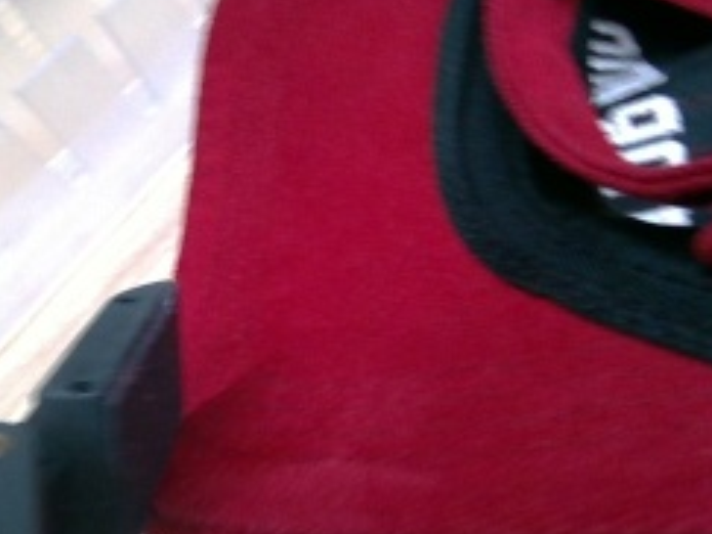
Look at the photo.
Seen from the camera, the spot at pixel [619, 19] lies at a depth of 19.6 centimetres.
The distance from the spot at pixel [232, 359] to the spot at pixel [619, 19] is 15.3 centimetres.
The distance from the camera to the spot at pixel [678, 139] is 15.8 centimetres.
